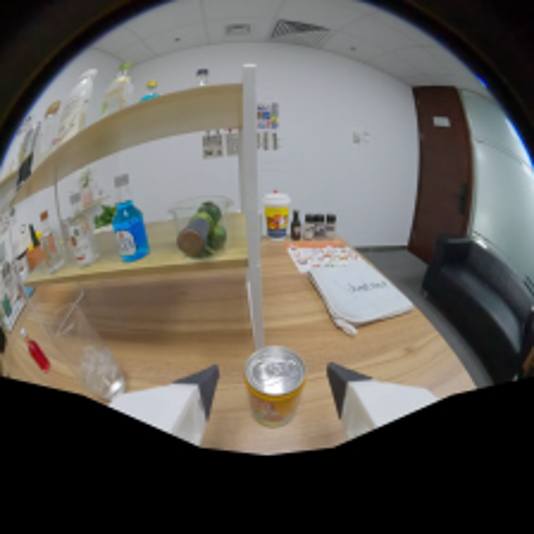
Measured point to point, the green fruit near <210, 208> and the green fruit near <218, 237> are 1.2 inches apart.
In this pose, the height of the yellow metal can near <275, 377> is 3.8 inches.
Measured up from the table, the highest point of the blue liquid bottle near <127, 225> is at 9.8 inches.
